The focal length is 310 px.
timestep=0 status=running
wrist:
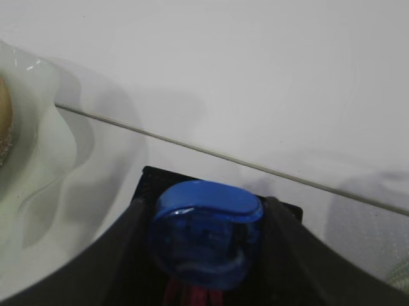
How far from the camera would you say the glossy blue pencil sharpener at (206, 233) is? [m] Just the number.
0.102
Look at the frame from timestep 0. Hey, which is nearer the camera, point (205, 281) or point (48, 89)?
point (205, 281)
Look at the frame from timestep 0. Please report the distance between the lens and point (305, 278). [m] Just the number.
0.069
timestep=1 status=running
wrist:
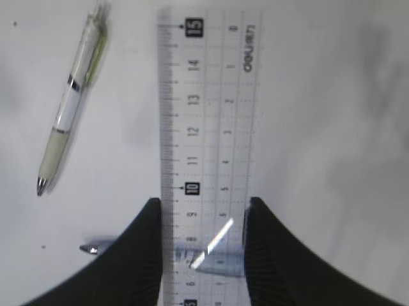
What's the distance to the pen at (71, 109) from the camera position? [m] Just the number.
0.235
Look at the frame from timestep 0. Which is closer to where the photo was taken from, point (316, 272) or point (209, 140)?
point (316, 272)
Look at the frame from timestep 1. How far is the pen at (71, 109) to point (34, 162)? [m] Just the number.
0.057
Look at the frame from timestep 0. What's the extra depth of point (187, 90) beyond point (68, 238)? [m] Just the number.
0.072
